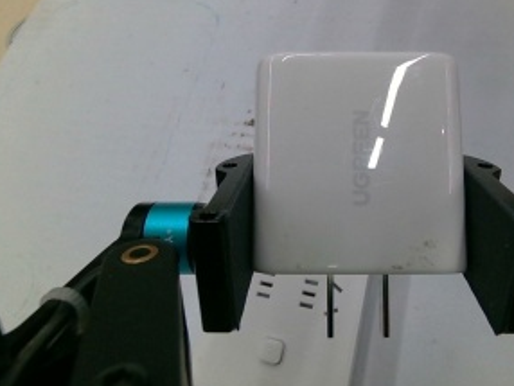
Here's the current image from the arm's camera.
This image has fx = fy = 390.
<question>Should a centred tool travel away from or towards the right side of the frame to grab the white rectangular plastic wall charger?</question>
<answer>towards</answer>
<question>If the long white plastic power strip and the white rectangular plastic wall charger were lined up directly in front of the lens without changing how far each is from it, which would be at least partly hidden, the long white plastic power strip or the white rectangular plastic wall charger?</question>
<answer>the long white plastic power strip</answer>
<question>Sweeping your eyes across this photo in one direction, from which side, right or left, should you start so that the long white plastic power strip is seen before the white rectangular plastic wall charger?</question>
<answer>left</answer>
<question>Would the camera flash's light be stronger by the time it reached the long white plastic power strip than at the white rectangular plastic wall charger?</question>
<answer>no</answer>
